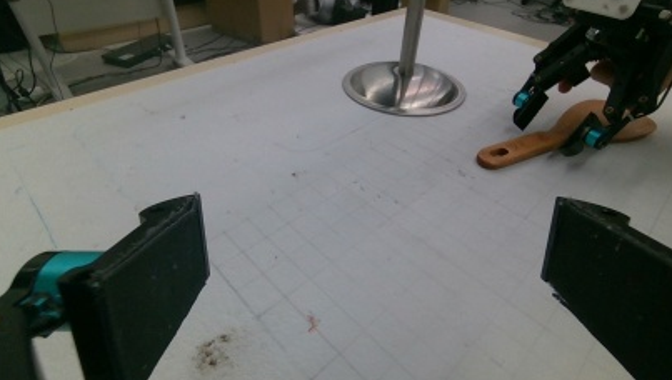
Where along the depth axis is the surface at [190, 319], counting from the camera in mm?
Looks like 209 millimeters.

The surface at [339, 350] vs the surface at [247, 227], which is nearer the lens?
The surface at [339, 350] is nearer the lens.

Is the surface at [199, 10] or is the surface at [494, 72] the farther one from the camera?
It's the surface at [199, 10].

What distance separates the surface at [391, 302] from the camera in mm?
221 millimeters or so.

